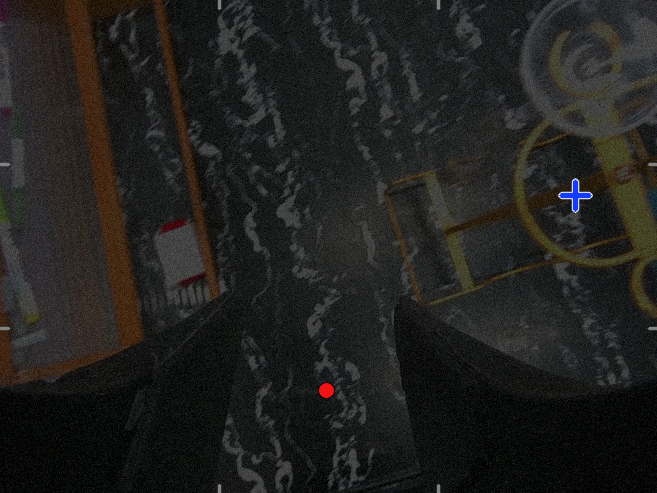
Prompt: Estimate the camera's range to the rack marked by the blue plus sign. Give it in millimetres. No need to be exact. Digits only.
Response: 226

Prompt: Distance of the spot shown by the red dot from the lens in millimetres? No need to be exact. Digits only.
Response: 508

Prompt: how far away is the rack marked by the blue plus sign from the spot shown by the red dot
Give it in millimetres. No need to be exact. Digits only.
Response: 377

